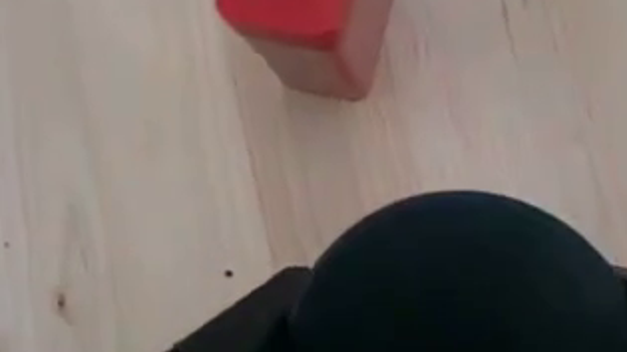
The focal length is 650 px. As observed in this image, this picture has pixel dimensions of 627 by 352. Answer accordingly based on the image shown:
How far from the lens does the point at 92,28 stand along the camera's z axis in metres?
0.212

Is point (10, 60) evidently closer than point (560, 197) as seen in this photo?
No

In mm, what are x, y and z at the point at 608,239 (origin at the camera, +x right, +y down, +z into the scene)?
(81, 17, 169)

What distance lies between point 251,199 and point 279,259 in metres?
0.019

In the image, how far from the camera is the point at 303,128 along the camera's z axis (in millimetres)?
193

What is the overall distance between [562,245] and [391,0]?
0.126 m

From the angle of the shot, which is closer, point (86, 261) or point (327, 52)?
point (327, 52)

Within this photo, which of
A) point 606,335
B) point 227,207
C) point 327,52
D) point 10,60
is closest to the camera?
point 606,335

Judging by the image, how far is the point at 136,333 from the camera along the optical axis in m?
0.194

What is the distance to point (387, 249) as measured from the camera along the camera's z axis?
0.269 ft

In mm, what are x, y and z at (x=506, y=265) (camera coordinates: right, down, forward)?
(24, 11, 78)

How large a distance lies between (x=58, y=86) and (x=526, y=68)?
14.2 cm

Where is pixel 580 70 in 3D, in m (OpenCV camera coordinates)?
(0.076, -0.030, 0.178)

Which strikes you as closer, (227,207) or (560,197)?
(560,197)

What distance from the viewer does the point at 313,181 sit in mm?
190

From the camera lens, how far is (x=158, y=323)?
19.3 centimetres

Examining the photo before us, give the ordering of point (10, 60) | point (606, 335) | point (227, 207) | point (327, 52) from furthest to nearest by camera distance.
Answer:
1. point (10, 60)
2. point (227, 207)
3. point (327, 52)
4. point (606, 335)

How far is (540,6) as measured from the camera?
0.600ft

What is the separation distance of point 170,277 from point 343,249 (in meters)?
0.121

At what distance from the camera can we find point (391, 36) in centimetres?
19.1

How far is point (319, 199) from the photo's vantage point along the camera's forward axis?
0.189m

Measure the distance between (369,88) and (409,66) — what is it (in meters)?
0.013
